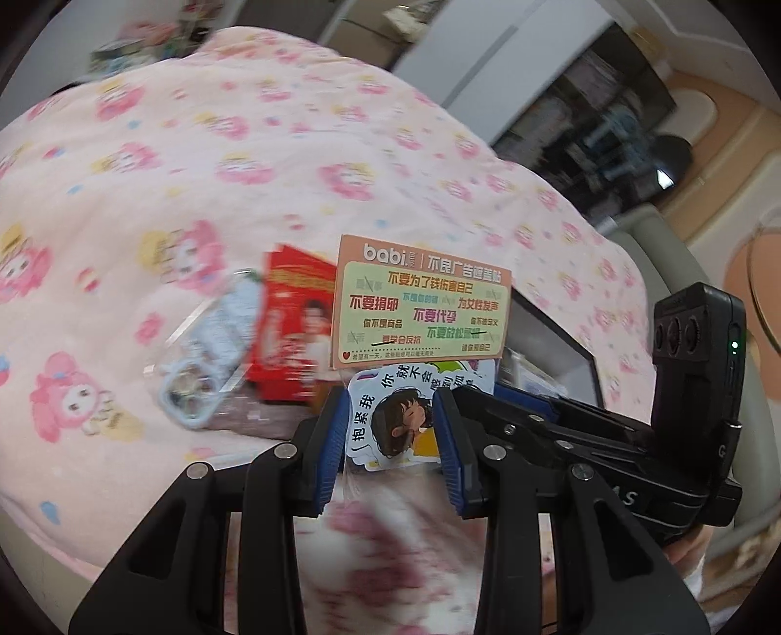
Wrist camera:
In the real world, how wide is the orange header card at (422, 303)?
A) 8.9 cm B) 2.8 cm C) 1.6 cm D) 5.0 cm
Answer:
D
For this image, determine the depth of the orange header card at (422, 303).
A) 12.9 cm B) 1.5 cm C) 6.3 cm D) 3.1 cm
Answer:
A
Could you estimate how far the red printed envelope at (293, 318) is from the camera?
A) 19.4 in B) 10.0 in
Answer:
B
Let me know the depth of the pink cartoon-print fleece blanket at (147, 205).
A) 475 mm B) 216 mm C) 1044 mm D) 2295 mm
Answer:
B
